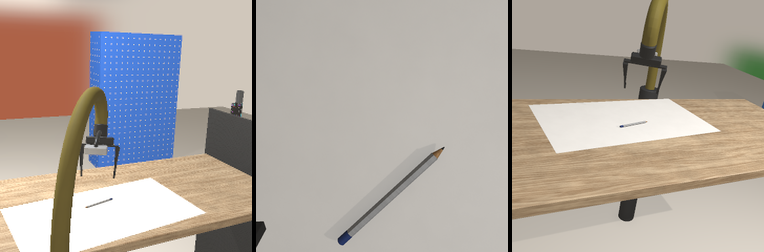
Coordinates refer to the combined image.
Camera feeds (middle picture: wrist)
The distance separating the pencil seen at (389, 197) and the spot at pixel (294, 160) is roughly 9 cm.
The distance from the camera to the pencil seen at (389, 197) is 21 cm.
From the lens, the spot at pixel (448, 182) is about 22 cm away.
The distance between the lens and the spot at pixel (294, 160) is 22 cm.
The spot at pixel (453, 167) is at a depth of 22 cm.
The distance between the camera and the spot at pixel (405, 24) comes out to 20 cm.
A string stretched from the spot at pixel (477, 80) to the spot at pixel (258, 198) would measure 21 cm.
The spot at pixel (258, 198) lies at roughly 23 cm from the camera.
